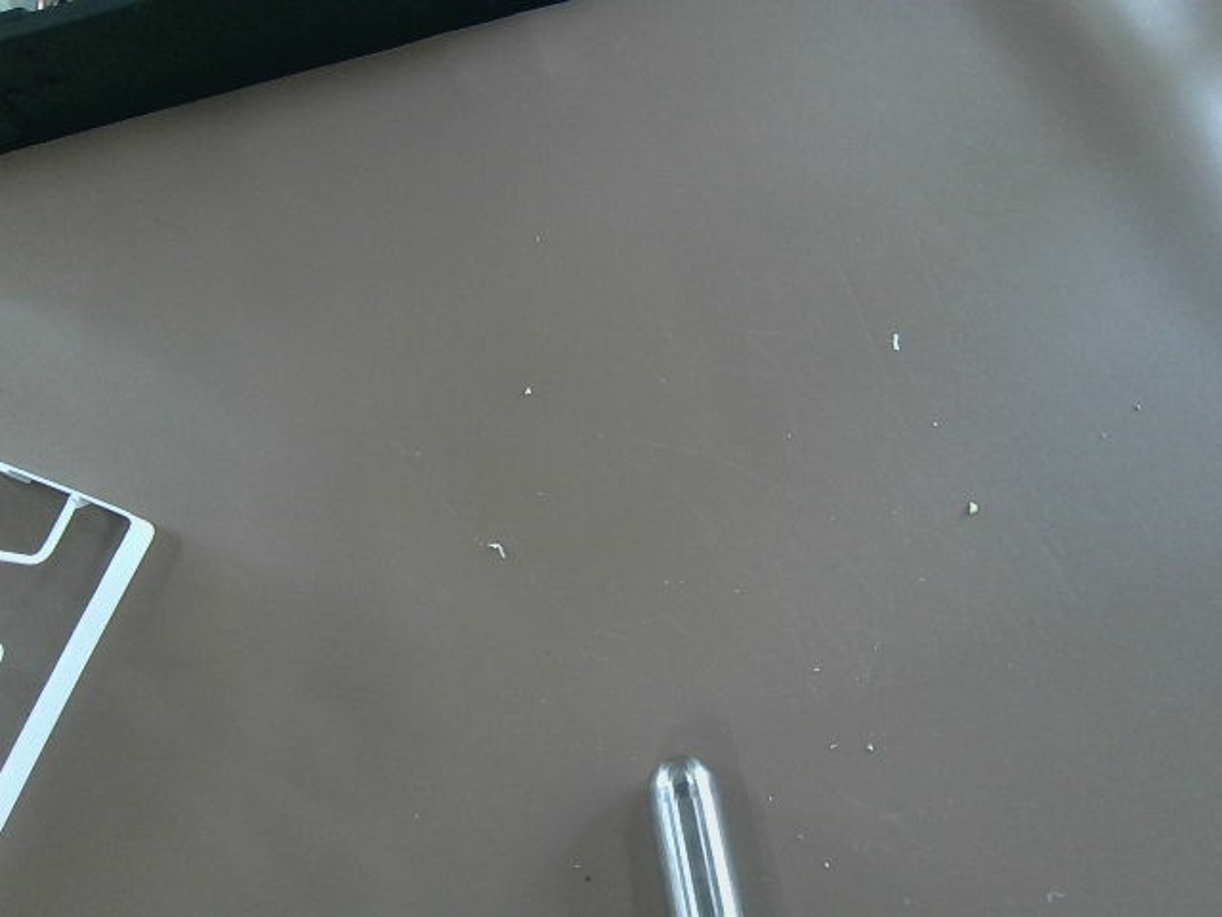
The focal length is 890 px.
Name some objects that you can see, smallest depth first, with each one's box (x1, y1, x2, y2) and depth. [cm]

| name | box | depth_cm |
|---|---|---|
| silver metal rod | [651, 757, 743, 917] | 28.7 |
| white plastic frame | [0, 462, 155, 831] | 31.9 |

